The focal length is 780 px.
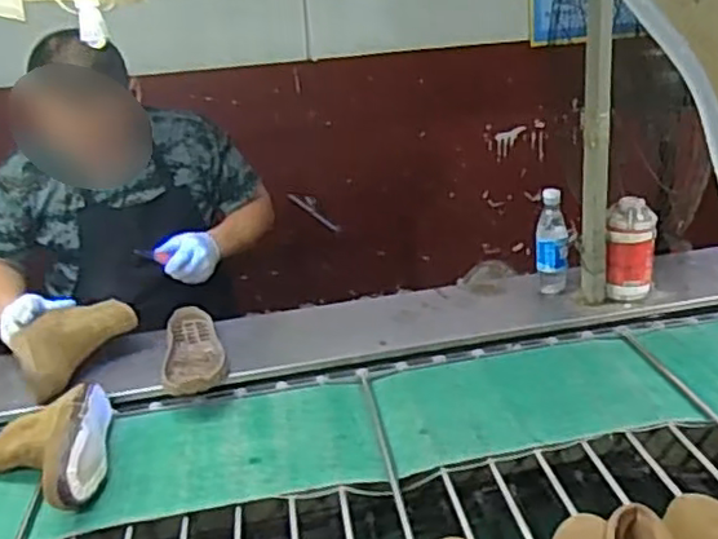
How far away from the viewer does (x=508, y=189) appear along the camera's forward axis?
2.764 meters

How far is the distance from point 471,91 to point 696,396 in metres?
1.656

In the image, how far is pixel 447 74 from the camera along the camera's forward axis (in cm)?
259.0

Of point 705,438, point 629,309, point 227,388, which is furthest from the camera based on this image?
point 629,309

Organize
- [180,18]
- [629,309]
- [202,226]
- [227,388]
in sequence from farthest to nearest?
[180,18]
[202,226]
[629,309]
[227,388]

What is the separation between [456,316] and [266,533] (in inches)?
20.79

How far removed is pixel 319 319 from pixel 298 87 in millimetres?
1194

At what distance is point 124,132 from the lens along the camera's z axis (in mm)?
1564

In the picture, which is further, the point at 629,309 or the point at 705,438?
the point at 629,309

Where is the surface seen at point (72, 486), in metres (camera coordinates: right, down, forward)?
(-0.367, 0.279, 1.045)

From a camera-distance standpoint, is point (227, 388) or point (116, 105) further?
point (116, 105)

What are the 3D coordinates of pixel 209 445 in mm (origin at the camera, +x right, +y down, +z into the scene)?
(-225, 266, 1216)

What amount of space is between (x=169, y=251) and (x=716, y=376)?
3.310 ft

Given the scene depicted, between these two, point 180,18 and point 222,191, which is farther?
point 180,18

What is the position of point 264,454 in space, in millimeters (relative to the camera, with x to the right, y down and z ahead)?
(-138, 271, 1170)

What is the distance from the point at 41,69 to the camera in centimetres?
141.9

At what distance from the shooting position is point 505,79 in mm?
2634

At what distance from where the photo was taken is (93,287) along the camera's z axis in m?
1.628

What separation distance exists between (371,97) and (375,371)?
1420 millimetres

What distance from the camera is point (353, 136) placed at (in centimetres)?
261.0

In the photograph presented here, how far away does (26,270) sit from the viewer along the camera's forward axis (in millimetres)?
1680

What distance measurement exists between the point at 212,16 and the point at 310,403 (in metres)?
1.374

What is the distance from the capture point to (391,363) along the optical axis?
1.371m
